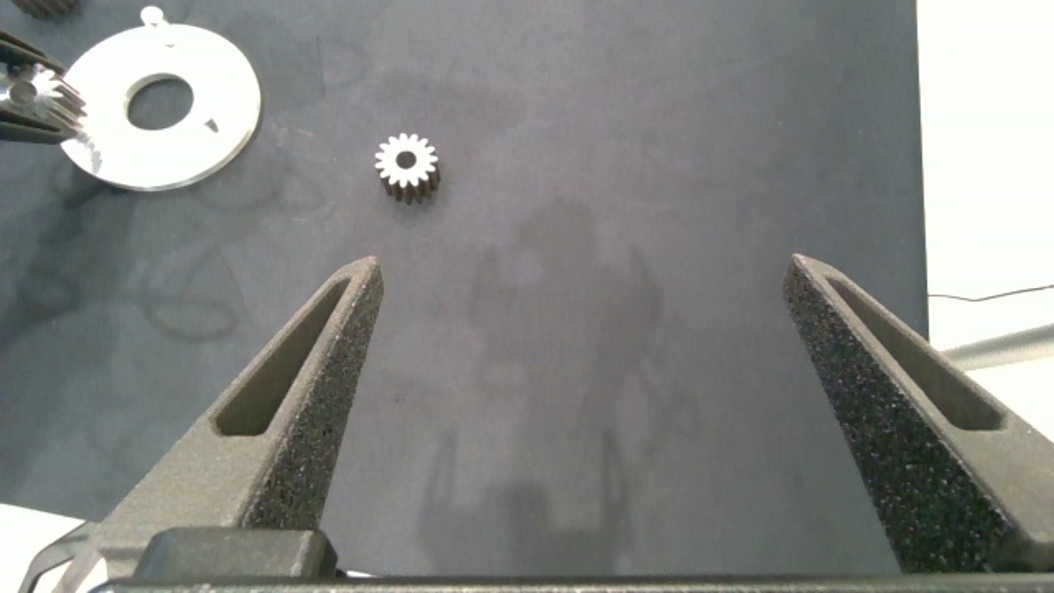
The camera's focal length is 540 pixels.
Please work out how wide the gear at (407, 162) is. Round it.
About 0.04 m.
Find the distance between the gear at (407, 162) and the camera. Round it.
About 0.38 m.
